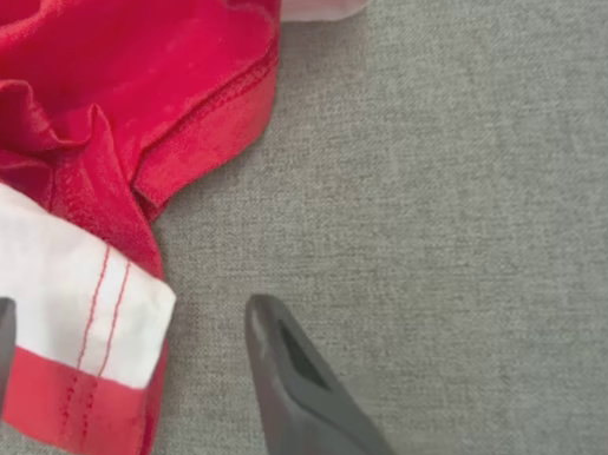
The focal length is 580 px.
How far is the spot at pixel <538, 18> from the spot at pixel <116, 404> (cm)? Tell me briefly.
Best guess: 13.4 cm.
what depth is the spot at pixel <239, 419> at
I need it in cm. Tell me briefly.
13.4 cm or so.
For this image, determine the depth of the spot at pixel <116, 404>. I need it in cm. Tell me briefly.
Close to 11.4 cm.
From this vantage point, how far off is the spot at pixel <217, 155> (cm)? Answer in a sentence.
I'd say 13.8 cm.
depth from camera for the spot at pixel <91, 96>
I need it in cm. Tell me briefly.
14.0 cm.
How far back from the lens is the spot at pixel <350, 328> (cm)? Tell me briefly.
Somewhere near 13.7 cm.
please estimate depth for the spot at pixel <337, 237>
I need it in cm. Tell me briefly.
14.3 cm from the camera.
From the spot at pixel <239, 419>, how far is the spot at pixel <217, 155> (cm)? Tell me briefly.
Just about 6.2 cm.
